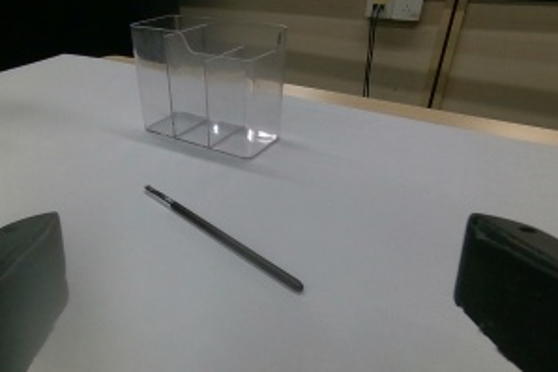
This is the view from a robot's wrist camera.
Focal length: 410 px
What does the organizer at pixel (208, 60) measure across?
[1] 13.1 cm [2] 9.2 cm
1
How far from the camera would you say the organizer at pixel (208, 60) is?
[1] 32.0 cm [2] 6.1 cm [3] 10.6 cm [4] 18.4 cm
1
